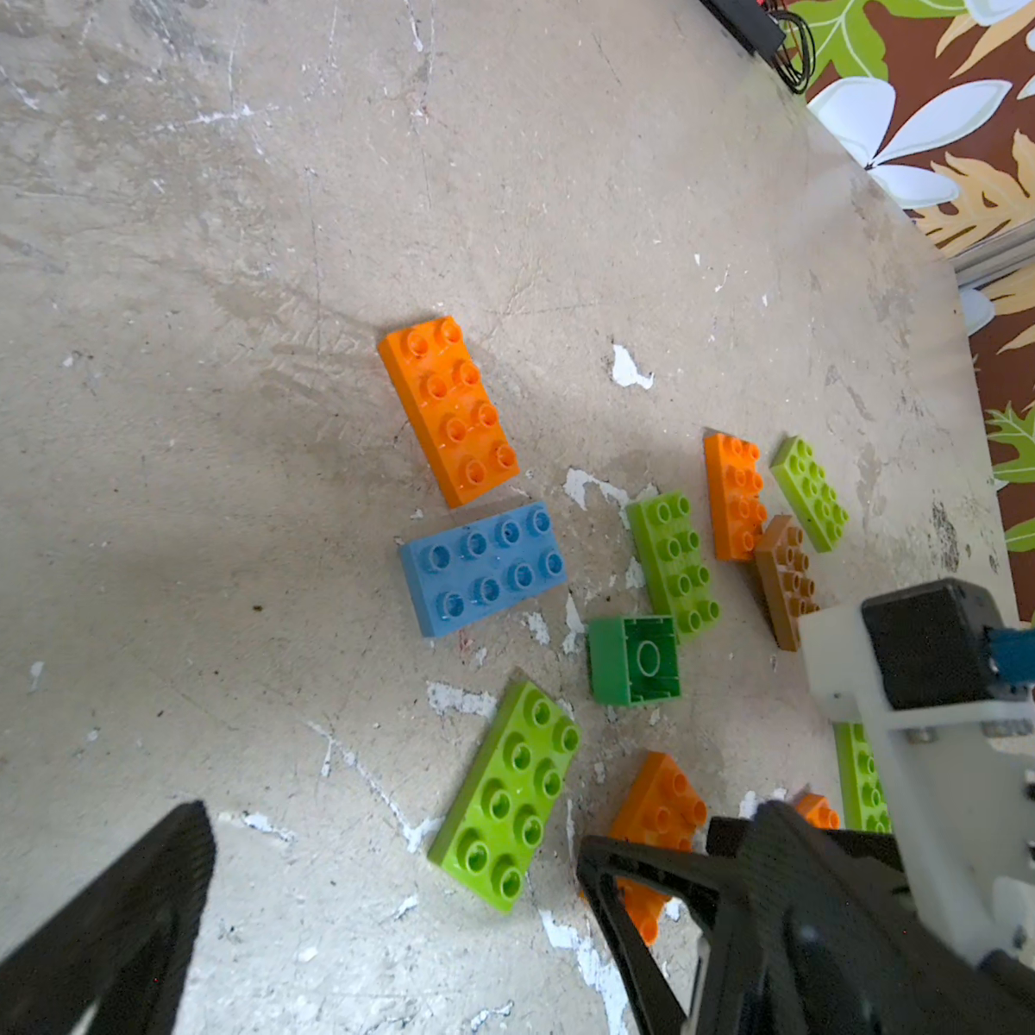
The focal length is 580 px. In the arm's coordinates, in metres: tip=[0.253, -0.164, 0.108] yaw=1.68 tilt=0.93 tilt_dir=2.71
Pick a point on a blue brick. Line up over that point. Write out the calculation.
Blue brick: pixel (482, 570)
Spot straight below the gripper: (300, 772)
Error right in the picture ≈ 0.056 m
Error up in the picture ≈ 0.061 m
Picture right, in the arm's axes = (cos(yaw), sin(yaw)) = (cos(1.68), sin(1.68)) = (-0.109, 0.994)
Picture up, in the arm's axes = (-sin(yaw), cos(yaw)) = (-0.994, -0.109)
Move = error right · picture right + error up · picture up = 0.056 · (-0.109, 0.994) + 0.061 · (-0.994, -0.109) = (-0.067, 0.049) m
New position = tip + move = (0.253, -0.164) + (-0.067, 0.049) = (0.186, -0.115) m
Distance to move = √((-0.067)² + 0.049²) = 0.083 m
Lined up before moving (within 0.02 m)? 0.083 ≥ 0.02, so no
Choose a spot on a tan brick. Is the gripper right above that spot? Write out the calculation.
Tan brick: pixel (787, 578)
Spot straight below the gripper: (300, 772)
Error right in the picture ≈ 0.238 m
Error up in the picture ≈ 0.075 m
Picture right, in the arm's axes = (cos(yaw), sin(yaw)) = (cos(1.68), sin(1.68)) = (-0.109, 0.994)
Picture up, in the arm's axes = (-sin(yaw), cos(yaw)) = (-0.994, -0.109)
Move = error right · picture right + error up · picture up = 0.238 · (-0.109, 0.994) + 0.075 · (-0.994, -0.109) = (-0.100, 0.228) m
New position = tip + move = (0.253, -0.164) + (-0.100, 0.228) = (0.153, 0.064) m
Distance to move = √((-0.100)² + 0.228²) = 0.249 m
Lined up (within 0.02 m)? 0.249 ≥ 0.02, so no
